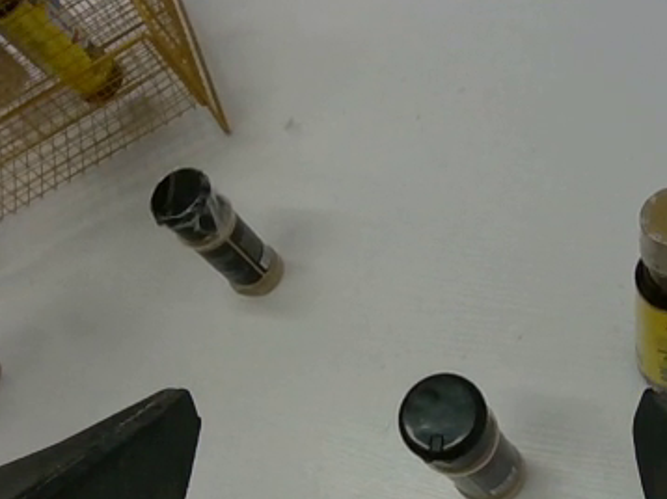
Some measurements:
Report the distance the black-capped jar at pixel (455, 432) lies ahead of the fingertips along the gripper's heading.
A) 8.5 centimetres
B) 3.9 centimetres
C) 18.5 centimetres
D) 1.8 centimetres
A
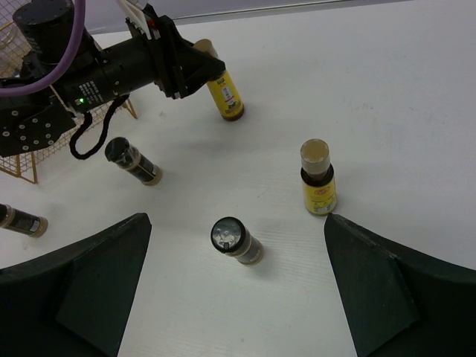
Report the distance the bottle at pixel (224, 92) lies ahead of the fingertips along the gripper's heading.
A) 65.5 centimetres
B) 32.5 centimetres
B
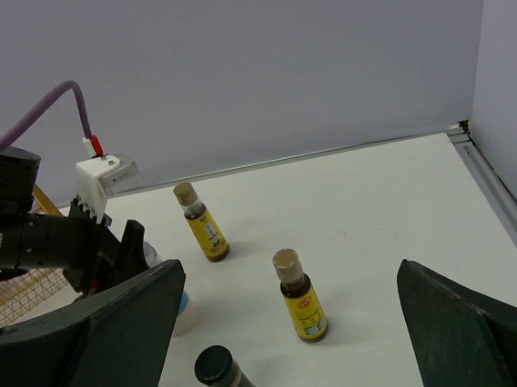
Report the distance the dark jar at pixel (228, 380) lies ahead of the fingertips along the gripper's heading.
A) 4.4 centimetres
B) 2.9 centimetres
B
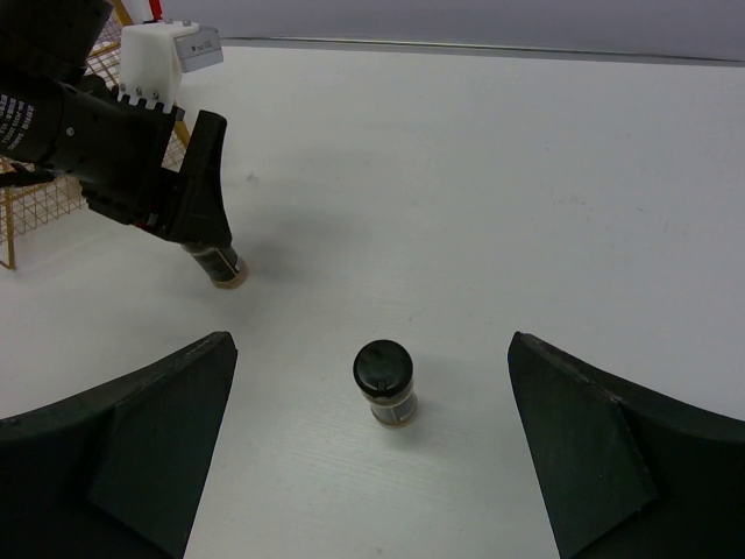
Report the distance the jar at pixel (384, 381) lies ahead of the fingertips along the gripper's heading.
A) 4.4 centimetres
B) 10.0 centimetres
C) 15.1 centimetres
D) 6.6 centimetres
D
